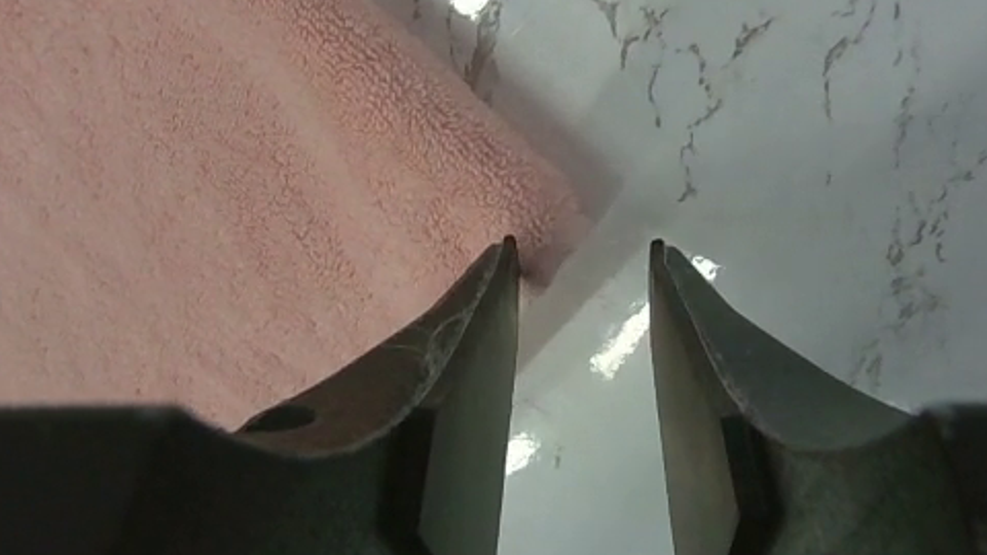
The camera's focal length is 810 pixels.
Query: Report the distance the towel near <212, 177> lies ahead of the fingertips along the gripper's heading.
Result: Approximately 4.4 cm
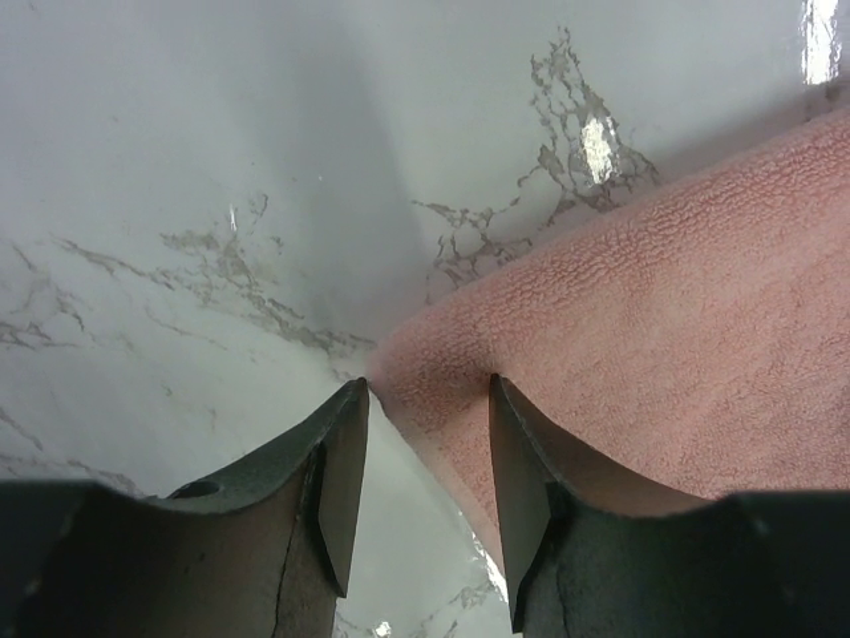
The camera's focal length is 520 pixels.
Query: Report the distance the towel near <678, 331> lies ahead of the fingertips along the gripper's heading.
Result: Approximately 1.4 cm
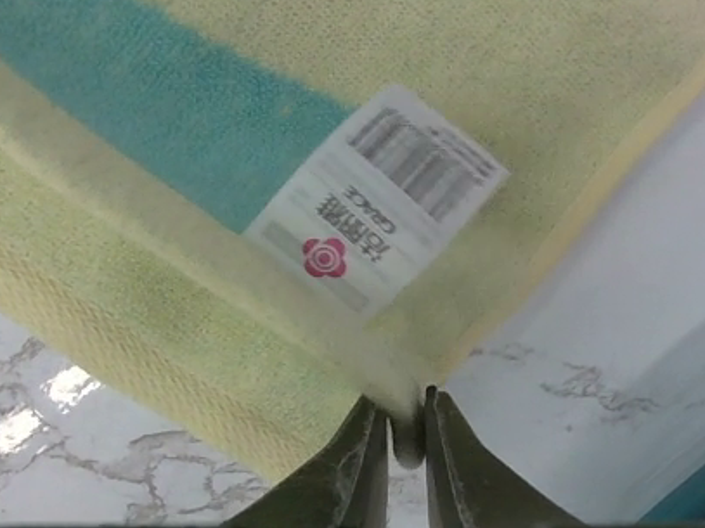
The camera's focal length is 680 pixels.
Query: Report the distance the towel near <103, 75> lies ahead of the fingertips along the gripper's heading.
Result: Approximately 5.2 cm
